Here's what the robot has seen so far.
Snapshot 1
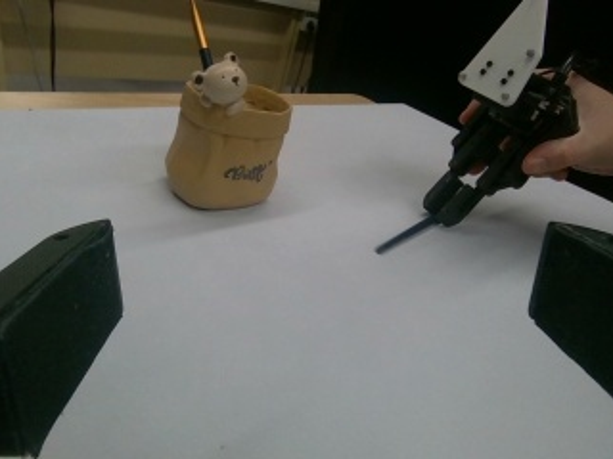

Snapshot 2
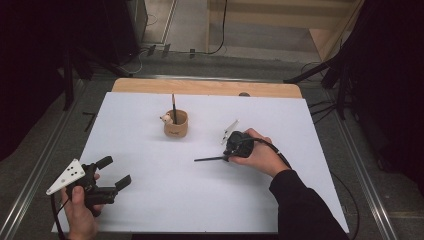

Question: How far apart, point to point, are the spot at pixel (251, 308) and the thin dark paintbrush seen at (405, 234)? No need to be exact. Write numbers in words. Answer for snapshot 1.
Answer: seven inches

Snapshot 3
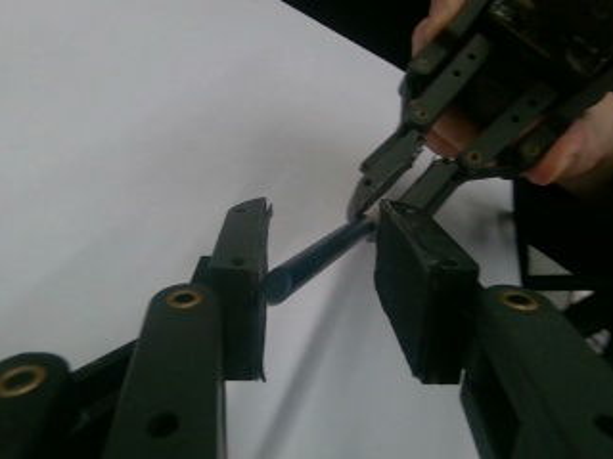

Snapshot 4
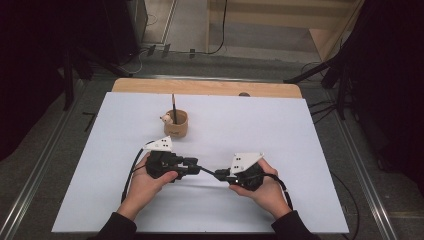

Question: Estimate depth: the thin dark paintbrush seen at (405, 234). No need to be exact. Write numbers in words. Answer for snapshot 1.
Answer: fourteen inches

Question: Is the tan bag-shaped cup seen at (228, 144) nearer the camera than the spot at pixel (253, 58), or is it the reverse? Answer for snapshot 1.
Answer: the tan bag-shaped cup seen at (228, 144)

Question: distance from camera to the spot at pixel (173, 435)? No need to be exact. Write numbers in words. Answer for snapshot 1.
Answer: six inches

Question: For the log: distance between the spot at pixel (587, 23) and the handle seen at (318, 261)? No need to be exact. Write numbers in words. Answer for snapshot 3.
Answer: five inches

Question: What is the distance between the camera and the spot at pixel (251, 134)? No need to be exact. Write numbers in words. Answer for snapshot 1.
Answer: eleven inches

